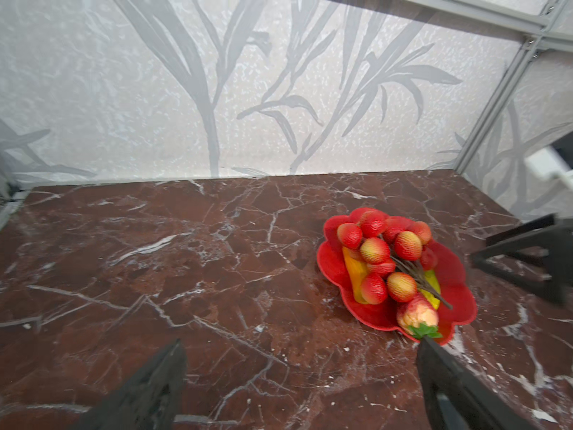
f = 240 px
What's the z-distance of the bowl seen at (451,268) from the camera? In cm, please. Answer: 40.4 cm or so.
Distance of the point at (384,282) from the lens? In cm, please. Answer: Roughly 35.1 cm from the viewpoint.
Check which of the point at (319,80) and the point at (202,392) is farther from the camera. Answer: That would be the point at (319,80).
